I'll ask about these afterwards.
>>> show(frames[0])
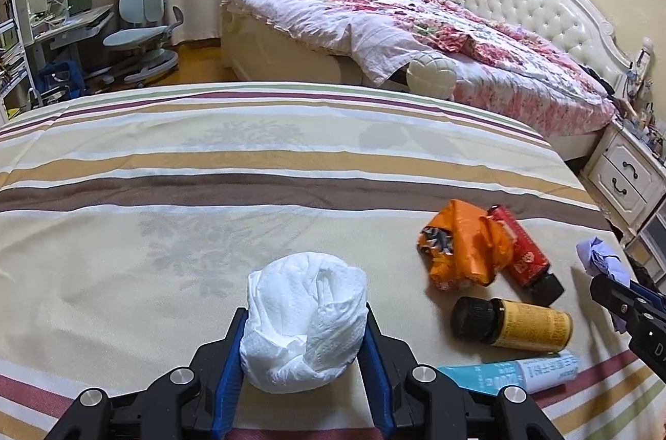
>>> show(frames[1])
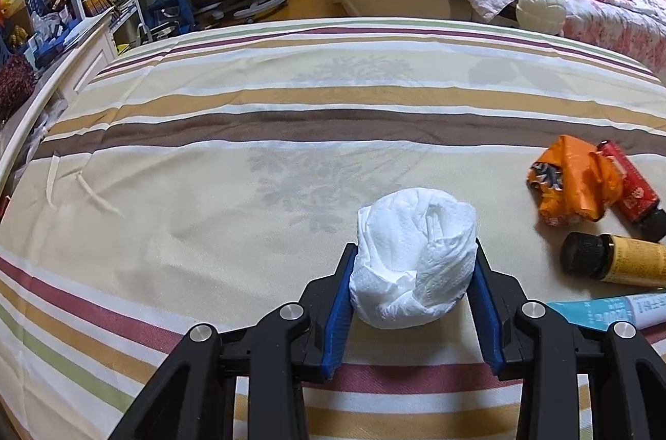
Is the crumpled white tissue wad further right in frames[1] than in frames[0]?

yes

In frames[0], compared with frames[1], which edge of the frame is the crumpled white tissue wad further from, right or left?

right

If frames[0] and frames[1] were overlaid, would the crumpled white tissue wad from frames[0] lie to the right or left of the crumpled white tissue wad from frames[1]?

left

